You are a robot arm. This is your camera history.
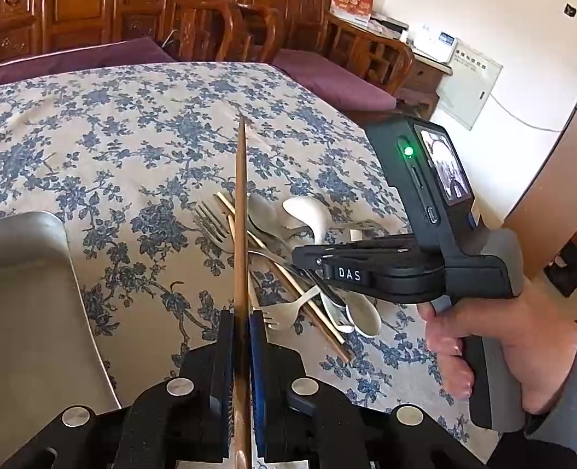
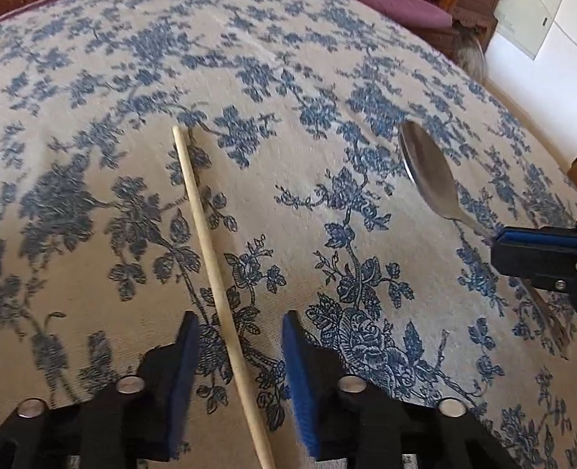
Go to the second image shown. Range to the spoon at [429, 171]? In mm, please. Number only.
141
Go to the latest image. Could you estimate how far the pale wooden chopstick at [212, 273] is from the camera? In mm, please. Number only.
144
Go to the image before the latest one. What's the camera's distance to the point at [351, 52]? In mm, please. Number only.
1373
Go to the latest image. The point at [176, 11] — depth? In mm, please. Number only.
308
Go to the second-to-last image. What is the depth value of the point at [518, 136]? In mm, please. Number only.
1366
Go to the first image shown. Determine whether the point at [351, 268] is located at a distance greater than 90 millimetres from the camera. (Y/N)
Y
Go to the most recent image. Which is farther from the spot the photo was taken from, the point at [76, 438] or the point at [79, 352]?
point at [79, 352]
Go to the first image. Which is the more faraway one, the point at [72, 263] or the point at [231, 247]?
point at [231, 247]
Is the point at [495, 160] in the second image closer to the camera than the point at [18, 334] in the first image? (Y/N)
N
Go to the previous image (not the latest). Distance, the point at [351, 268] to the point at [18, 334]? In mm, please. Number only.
232
